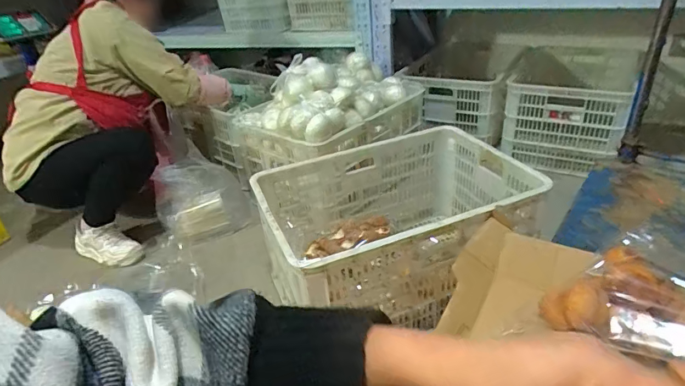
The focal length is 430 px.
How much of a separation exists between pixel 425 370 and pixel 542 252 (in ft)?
2.315

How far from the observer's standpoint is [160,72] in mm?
1398

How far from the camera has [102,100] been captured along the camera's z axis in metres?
1.388

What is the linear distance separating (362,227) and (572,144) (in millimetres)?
900

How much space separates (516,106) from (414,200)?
0.568m

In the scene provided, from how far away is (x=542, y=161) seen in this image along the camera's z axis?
1.634 meters

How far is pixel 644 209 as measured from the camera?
3.589 ft

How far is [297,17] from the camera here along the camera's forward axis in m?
1.678

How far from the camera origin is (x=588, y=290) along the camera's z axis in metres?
0.684

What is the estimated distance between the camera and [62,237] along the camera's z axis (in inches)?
58.82

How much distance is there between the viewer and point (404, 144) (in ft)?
3.993

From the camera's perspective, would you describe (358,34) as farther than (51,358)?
Yes

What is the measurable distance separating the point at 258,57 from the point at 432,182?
1.153 m

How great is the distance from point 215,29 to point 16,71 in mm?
782

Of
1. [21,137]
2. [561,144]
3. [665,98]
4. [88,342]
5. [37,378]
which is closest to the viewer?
[37,378]

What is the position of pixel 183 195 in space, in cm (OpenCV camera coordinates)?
(-51.7, 0.8, 139.0)

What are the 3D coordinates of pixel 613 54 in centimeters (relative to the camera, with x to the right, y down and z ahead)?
(116.1, -59.2, 183.9)

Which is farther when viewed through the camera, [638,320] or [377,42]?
[377,42]

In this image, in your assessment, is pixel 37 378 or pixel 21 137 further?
pixel 21 137

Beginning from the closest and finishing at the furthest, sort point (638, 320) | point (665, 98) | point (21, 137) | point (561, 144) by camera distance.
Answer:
point (638, 320) < point (21, 137) < point (561, 144) < point (665, 98)

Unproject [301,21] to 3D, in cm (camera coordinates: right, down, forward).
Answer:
(-16.9, -69.7, 174.9)

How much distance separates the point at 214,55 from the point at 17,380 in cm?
190.4

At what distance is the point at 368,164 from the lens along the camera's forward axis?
48.41 inches
